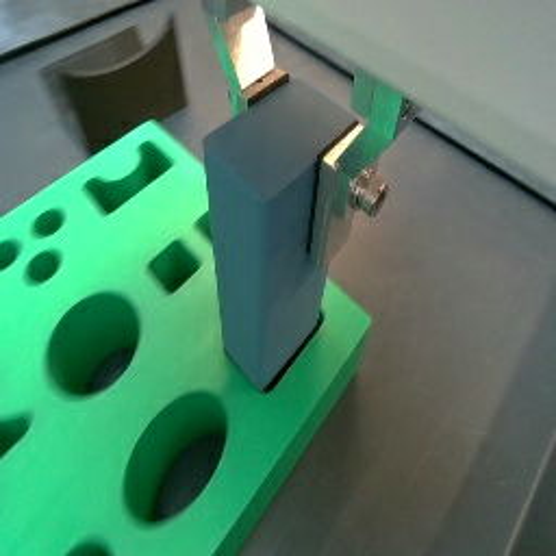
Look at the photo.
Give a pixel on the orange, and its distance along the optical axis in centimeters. This photo doesn't show any orange.
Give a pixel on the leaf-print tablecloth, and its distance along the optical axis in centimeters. I can't tell, because I don't see any leaf-print tablecloth.
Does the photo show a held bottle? nope
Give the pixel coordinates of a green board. (131, 370)
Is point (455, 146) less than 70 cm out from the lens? yep
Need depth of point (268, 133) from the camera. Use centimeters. Roughly 12.0 cm.
